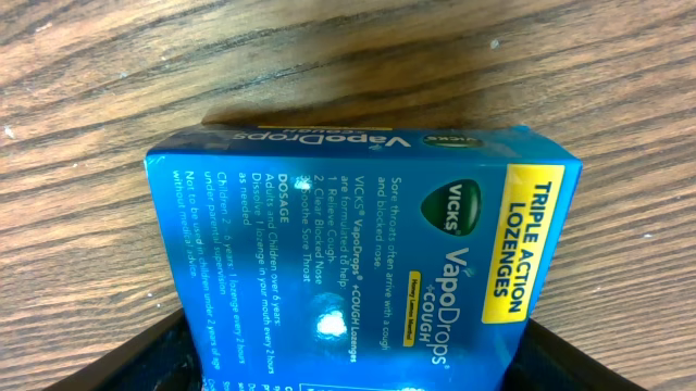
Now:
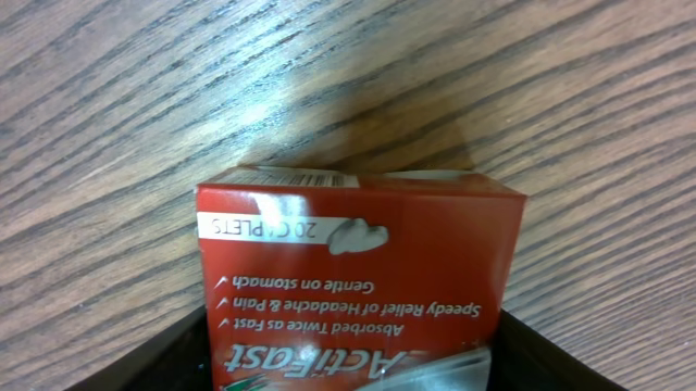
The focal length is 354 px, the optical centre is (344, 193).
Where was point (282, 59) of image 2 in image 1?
out of view
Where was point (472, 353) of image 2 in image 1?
moved
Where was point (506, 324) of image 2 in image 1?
on the gripper
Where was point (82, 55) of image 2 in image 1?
out of view
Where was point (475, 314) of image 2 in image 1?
moved
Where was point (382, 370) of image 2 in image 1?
out of view
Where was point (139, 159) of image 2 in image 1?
out of view
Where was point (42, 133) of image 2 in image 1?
out of view
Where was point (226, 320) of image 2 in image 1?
moved
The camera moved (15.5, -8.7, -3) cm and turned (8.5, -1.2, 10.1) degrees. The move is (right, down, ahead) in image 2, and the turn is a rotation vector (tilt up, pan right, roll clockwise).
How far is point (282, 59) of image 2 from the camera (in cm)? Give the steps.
Same point in image 1: out of view, so can't triangulate
Depth ≈ 9.3 cm
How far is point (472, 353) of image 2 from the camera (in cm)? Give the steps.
Same point in image 1: it moved, so can't triangulate
Depth ≈ 7.7 cm
